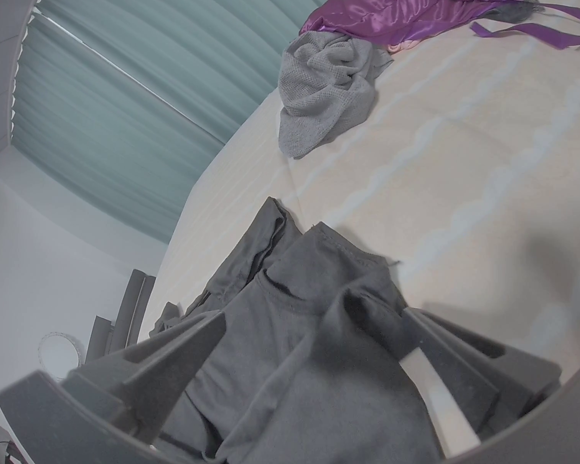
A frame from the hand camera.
Ranking the surface at column 372, row 183 and the surface at column 274, row 228 by depth, the farther comes out as the surface at column 274, row 228.
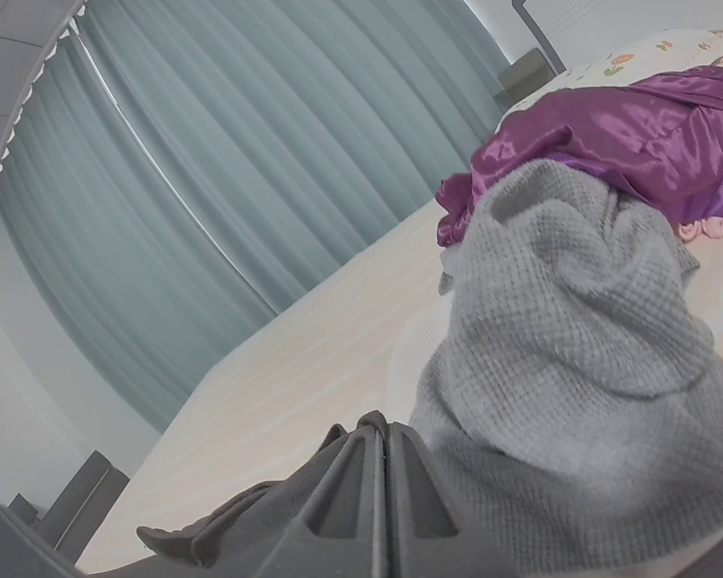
Ranking the surface at column 399, row 47 and the surface at column 415, row 257 by depth, the farther comes out as the surface at column 399, row 47.
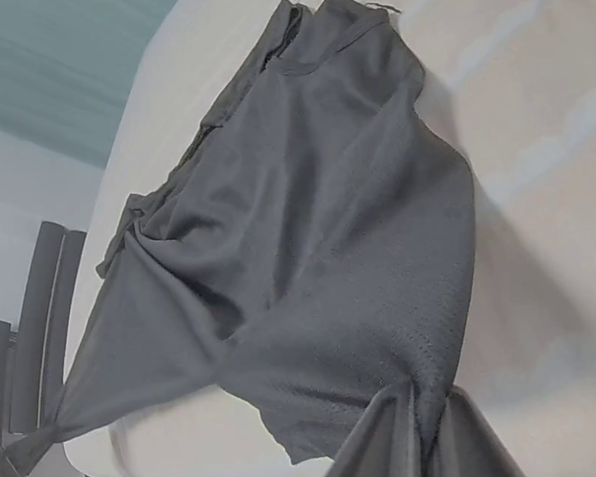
Ranking the surface at column 547, row 365 and the surface at column 368, row 84 by depth, the farther comes out as the surface at column 368, row 84.
